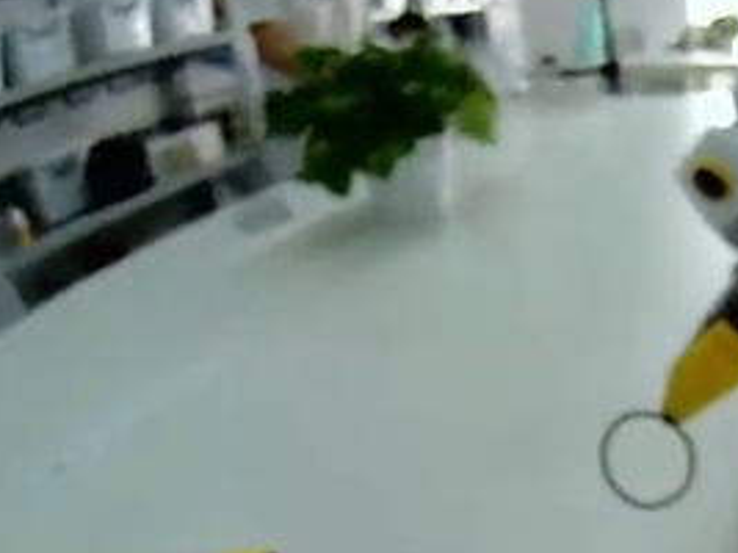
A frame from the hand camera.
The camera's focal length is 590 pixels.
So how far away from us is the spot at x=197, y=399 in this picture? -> 569 millimeters
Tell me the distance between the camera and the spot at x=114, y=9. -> 1950 millimeters
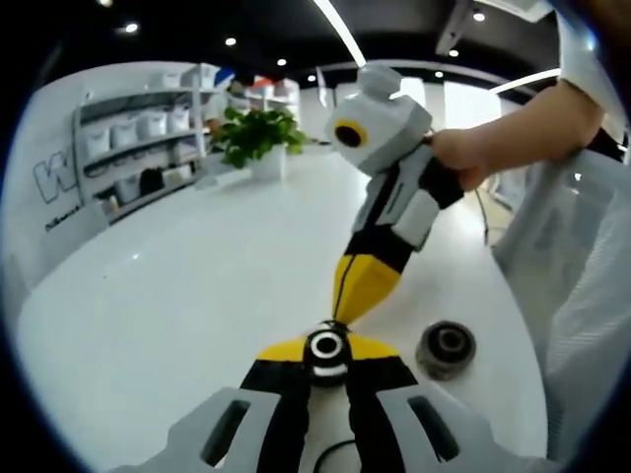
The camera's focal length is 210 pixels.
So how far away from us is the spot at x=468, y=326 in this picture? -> 130 millimeters
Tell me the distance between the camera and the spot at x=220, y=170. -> 1212 millimeters
